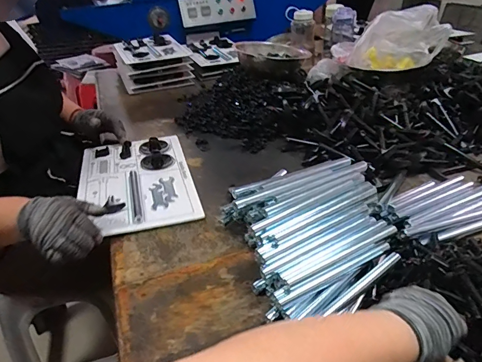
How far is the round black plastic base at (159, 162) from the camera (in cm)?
84.6
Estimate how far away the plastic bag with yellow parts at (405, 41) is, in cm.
99.3
